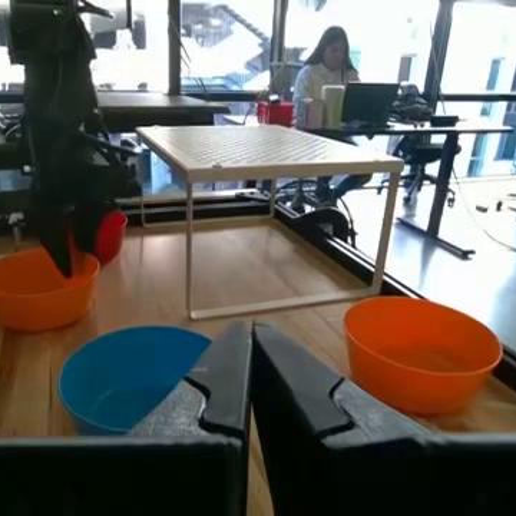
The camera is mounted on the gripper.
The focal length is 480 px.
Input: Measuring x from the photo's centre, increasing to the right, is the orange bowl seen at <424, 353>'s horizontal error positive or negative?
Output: positive
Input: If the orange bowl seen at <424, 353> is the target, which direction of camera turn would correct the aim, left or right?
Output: right
